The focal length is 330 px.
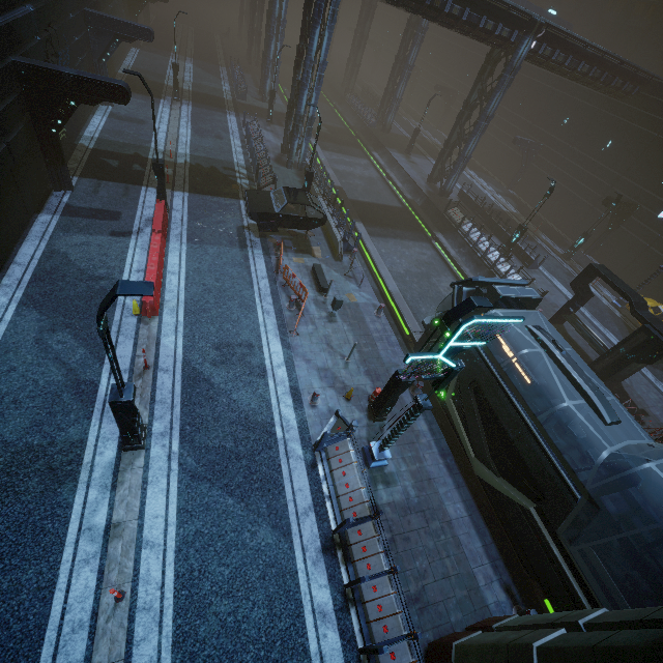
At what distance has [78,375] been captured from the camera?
32.7 feet

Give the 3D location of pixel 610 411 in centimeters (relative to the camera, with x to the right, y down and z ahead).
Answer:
(721, 207, 856)

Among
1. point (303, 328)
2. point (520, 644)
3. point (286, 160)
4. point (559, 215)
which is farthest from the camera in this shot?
point (559, 215)

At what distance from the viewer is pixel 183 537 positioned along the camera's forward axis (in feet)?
26.4

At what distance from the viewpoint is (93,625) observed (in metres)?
6.71

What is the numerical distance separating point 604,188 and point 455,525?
33189mm

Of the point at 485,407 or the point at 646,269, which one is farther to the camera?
the point at 646,269

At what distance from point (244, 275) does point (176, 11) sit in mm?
65651

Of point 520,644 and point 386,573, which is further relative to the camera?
point 386,573

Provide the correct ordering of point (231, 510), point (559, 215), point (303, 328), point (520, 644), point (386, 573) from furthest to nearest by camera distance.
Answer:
1. point (559, 215)
2. point (303, 328)
3. point (231, 510)
4. point (386, 573)
5. point (520, 644)

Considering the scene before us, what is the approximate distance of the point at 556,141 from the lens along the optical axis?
108 ft

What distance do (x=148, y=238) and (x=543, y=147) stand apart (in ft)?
126

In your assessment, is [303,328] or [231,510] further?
[303,328]

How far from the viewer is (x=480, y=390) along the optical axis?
1093 cm

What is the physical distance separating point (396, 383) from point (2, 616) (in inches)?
397

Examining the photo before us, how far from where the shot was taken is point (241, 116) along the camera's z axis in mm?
29109

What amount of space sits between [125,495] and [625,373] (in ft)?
71.5

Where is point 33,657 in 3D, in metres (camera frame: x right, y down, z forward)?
(-5.58, 6.11, 6.21)

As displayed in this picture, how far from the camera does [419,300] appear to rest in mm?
19562

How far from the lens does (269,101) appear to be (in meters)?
28.8

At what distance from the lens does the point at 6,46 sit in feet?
38.2

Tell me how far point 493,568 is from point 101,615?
986cm

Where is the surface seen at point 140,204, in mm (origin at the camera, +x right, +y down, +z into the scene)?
(-9504, -6310, 16484)
